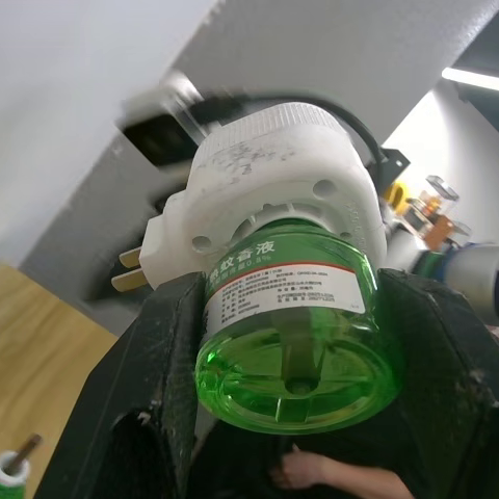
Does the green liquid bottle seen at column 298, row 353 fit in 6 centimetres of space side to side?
Yes
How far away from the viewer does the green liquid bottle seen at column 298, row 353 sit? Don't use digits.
Seven centimetres
